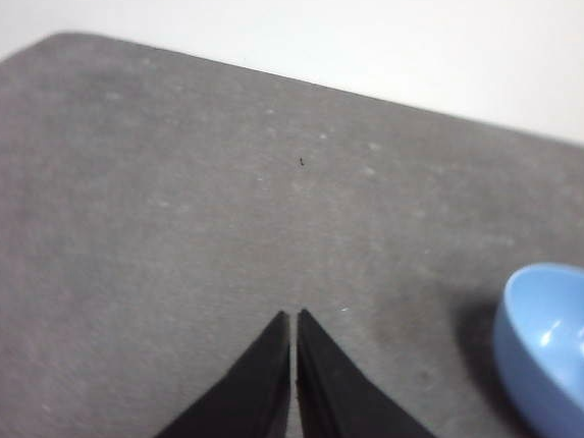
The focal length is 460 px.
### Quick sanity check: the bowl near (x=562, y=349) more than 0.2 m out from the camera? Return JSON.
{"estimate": true}

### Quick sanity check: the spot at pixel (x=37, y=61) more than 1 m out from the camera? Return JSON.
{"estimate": false}

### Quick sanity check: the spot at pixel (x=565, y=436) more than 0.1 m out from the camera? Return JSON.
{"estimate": true}

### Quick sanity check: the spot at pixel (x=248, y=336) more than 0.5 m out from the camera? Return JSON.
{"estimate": false}

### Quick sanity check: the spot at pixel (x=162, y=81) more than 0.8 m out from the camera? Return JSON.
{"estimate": false}

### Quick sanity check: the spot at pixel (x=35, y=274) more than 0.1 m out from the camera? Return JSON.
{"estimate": true}

